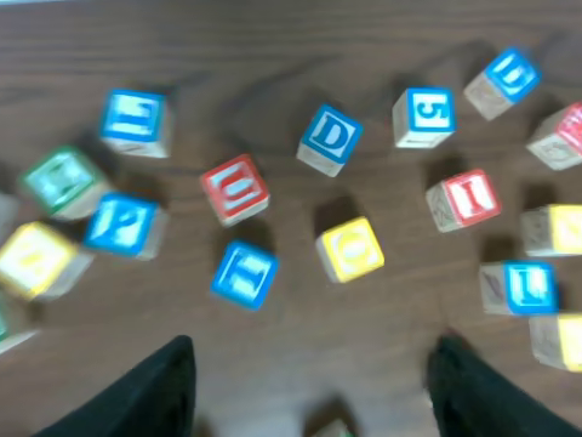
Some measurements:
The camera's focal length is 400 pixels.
Input: Does the blue-bordered cube @ [243, 273] sit sideways between the yellow cube @ [352, 248] and the image's left edge?
Output: Yes
Input: Would moving the gripper leftward in the image take it from the yellow cube @ [352, 248] toward the blue-bordered cube @ [243, 273]?
Output: Yes
